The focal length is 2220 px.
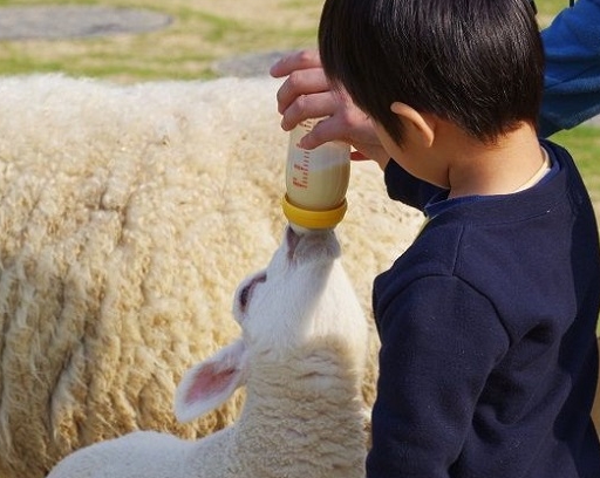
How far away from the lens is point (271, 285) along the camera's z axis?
12.0ft

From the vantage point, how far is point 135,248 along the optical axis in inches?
213

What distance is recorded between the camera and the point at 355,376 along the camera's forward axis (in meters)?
3.68

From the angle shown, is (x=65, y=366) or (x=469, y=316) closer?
(x=469, y=316)

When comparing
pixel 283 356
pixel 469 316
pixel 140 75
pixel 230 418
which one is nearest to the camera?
pixel 469 316

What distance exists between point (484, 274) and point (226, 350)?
1127 millimetres

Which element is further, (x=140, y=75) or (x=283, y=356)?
(x=140, y=75)

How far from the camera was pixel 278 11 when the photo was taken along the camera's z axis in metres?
20.0

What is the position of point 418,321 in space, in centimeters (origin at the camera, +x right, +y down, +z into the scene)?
(15, 10, 272)

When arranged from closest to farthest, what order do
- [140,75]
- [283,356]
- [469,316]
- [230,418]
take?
[469,316] < [283,356] < [230,418] < [140,75]

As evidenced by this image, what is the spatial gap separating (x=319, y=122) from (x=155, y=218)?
200cm

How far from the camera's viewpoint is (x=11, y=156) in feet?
18.6

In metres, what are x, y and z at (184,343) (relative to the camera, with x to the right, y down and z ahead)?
(-0.28, 0.25, 5.36)

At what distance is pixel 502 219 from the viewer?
9.43 ft

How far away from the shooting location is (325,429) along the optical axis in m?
3.65

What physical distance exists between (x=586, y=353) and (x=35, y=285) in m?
2.62

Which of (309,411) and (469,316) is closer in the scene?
(469,316)

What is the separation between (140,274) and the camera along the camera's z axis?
5.41 metres

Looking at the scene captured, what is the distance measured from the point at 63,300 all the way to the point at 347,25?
2713 mm

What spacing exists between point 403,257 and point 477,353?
190 millimetres

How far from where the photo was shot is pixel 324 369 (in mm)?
3610

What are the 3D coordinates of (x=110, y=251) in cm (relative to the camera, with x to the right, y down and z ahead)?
(-46, 3, 544)

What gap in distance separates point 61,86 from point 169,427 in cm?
114
